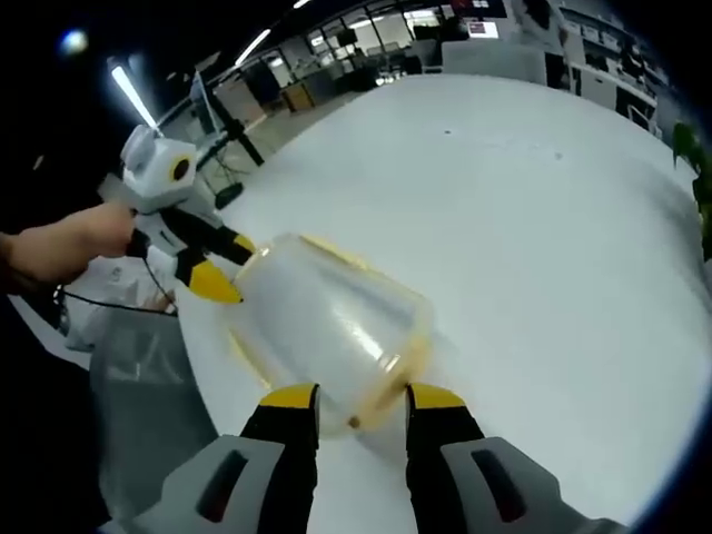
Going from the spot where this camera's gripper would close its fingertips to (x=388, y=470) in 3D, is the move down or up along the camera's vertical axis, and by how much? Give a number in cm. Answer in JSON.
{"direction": "down", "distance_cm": 10.4}

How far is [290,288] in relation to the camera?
0.220 meters

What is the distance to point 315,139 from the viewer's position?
22.28 inches

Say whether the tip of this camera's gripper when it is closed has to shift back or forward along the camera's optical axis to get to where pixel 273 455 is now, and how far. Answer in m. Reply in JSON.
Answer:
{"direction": "back", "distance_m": 0.079}

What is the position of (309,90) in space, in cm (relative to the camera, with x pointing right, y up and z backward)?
(-96.8, 363.5, -354.4)

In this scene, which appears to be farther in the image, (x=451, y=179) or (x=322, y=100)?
(x=322, y=100)

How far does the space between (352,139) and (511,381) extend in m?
0.530

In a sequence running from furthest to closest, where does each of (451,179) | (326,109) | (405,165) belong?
1. (326,109)
2. (405,165)
3. (451,179)

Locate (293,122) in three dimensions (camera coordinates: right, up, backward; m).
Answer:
(-1.197, 2.766, -3.540)

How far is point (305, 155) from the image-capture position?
1.698 feet

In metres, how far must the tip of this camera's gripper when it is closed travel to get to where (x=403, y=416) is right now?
0.074

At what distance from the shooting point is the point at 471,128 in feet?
1.157

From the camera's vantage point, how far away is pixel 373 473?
144 millimetres

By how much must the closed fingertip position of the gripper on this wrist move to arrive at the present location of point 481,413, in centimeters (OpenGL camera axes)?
(8.5, -5.4, -1.6)

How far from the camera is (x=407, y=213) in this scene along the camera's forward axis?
283 millimetres

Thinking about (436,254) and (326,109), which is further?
(326,109)

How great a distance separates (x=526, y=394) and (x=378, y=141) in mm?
474

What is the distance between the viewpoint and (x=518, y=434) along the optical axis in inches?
4.72

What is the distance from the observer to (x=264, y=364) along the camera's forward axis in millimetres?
196

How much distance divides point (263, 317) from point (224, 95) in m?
6.234

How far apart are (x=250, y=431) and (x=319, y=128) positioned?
758 millimetres

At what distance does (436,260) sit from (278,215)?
0.287 meters

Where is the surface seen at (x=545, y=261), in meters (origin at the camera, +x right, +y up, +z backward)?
(0.188, 0.013, -0.183)

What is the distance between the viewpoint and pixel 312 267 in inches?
8.89

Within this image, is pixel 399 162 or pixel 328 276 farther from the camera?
pixel 399 162

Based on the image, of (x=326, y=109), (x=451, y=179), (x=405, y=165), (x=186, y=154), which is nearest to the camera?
(x=186, y=154)

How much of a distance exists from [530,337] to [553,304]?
0.042 meters
